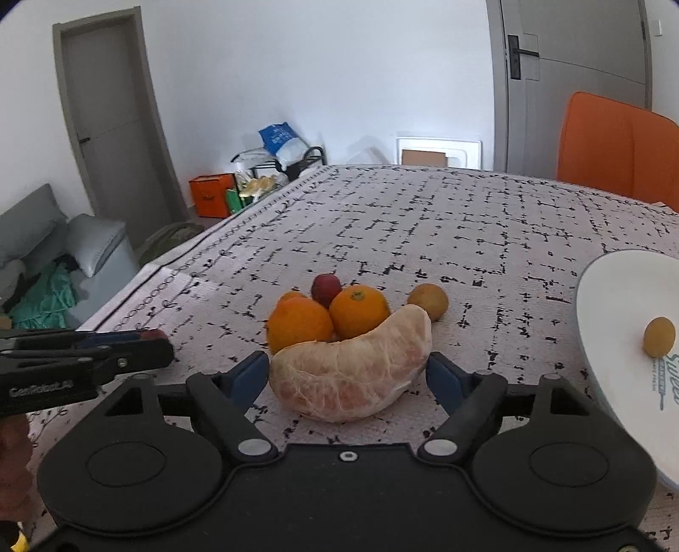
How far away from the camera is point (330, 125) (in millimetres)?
1736

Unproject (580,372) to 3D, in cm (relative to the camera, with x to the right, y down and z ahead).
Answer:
(13.9, 5.5, 14.6)

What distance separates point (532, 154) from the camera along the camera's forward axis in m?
1.319

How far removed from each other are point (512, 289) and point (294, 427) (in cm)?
17.7

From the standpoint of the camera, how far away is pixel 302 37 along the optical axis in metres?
1.431

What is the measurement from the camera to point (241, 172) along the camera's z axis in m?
1.910

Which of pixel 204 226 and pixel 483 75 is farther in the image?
pixel 204 226

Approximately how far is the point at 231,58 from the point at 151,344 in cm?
224.1

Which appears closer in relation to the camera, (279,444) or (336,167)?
(279,444)

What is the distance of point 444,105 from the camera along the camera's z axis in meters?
1.399

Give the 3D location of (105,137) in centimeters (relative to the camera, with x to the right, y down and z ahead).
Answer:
(-183.6, -107.8, 167.9)

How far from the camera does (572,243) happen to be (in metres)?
0.247

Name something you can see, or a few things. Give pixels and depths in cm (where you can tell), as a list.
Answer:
- small yellow fruit (659, 338)
- red fruit (326, 288): 21.9 cm
- white plate (615, 306): 15.8 cm
- brownish round fruit (429, 300)

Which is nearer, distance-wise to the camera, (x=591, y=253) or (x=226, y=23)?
(x=591, y=253)

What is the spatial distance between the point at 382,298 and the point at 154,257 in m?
2.362

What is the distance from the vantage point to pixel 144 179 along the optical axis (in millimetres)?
2099

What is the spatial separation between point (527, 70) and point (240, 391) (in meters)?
1.684

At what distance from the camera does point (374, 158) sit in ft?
5.280
